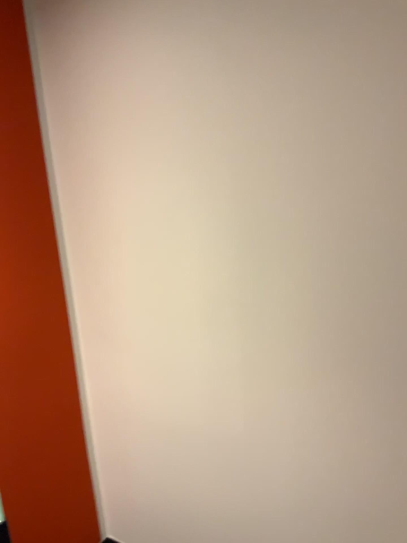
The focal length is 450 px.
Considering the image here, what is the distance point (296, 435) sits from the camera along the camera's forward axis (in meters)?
1.20

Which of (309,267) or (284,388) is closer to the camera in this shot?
(309,267)

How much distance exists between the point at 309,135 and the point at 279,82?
5.7 inches

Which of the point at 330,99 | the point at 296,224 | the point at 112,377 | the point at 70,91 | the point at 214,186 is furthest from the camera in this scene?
the point at 112,377

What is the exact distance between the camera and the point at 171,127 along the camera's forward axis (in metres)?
1.23

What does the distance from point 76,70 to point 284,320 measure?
97 centimetres

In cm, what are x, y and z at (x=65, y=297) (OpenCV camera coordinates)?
(-48, 11, 158)

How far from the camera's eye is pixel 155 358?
142 centimetres

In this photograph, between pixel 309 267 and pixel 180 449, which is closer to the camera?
pixel 309 267

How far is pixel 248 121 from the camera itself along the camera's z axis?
1.11 meters

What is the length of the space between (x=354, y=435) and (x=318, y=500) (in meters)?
0.24

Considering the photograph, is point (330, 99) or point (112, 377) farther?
point (112, 377)

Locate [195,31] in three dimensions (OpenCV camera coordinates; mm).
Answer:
(-19, -593, 1139)

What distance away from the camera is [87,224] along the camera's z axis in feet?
4.82

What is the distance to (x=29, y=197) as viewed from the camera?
4.71 ft

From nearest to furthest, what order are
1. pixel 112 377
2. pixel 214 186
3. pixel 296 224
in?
pixel 296 224, pixel 214 186, pixel 112 377

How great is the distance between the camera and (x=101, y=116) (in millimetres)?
1350

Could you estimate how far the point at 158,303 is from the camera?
1368 mm

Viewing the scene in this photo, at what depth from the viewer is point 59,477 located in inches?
61.7

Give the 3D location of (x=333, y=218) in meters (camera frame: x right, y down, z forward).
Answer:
(0.30, -0.11, 1.04)

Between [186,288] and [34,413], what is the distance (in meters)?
0.67

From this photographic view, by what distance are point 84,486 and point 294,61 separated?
1.57m

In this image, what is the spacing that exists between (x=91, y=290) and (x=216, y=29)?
2.89 feet
